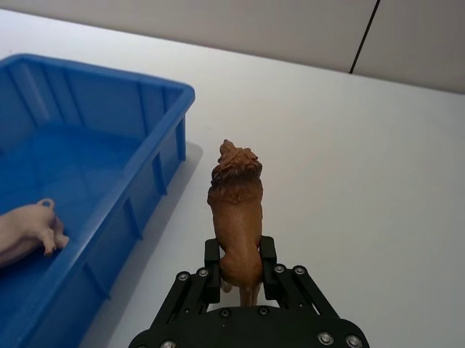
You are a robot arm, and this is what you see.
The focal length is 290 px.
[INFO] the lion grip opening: 0.029 meters
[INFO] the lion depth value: 0.167 meters
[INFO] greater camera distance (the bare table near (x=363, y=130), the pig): The bare table
